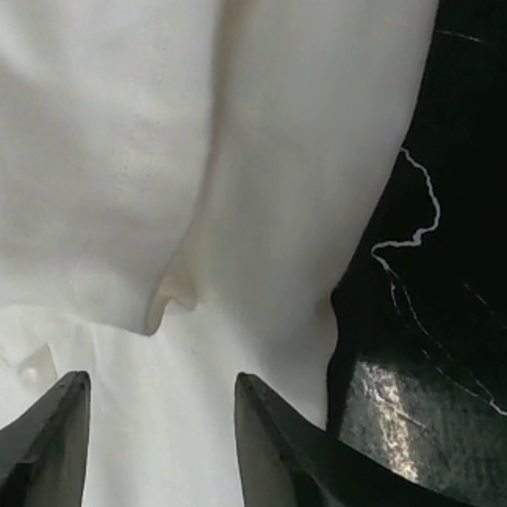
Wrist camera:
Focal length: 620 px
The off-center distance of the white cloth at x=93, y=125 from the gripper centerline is 16 mm left.
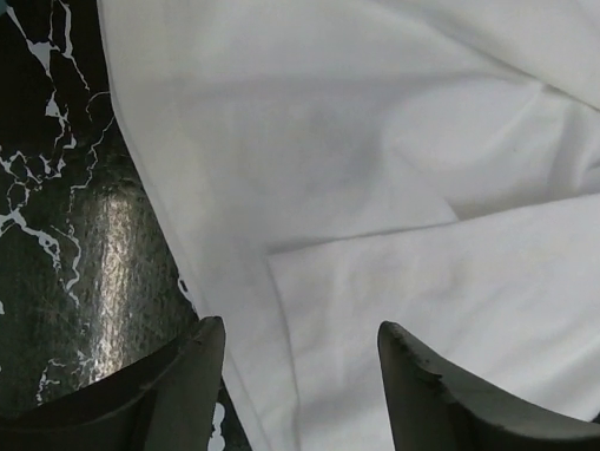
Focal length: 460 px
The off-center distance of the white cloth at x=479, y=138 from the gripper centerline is 79 mm right.
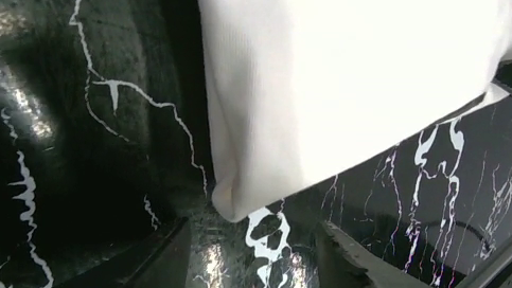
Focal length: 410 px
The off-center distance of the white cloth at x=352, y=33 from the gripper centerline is 34 mm right.
